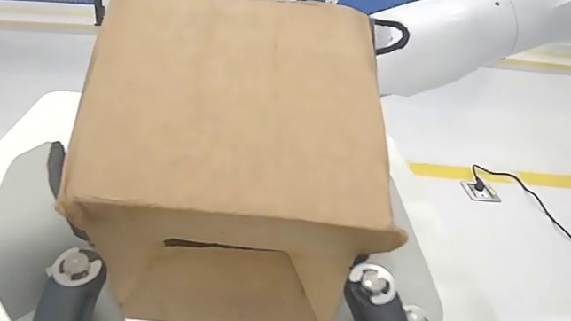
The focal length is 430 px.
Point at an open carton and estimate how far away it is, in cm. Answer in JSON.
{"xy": [227, 145], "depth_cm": 10.3}
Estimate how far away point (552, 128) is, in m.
2.186
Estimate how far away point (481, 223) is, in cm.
152.4
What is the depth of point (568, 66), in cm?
302.1
